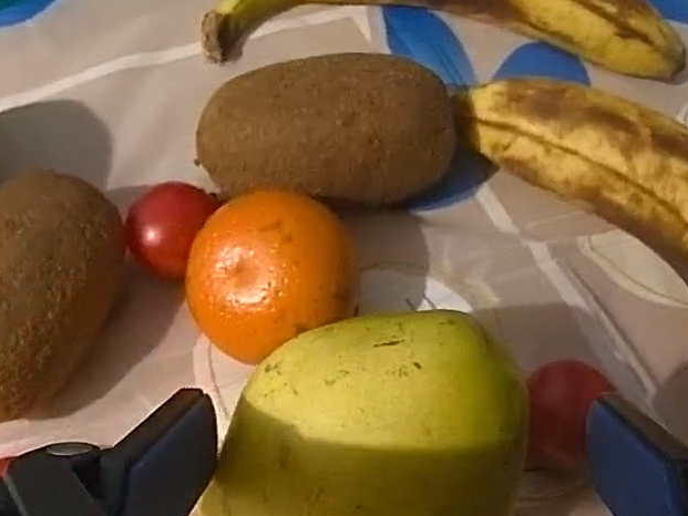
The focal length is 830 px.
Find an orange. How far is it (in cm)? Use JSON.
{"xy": [271, 264], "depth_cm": 18.4}
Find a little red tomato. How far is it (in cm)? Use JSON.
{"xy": [166, 214], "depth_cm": 20.7}
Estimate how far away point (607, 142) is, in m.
0.227
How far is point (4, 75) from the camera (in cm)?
25.5
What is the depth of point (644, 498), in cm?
10.7
